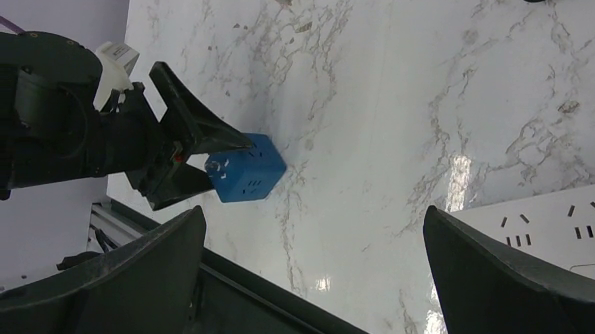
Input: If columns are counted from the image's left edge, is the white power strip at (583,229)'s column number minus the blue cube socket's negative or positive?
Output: Positive
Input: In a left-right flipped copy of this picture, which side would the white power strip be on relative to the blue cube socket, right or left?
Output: Left
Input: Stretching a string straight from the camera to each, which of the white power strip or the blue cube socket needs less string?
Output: The white power strip
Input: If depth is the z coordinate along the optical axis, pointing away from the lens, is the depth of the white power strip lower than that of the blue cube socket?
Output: Yes
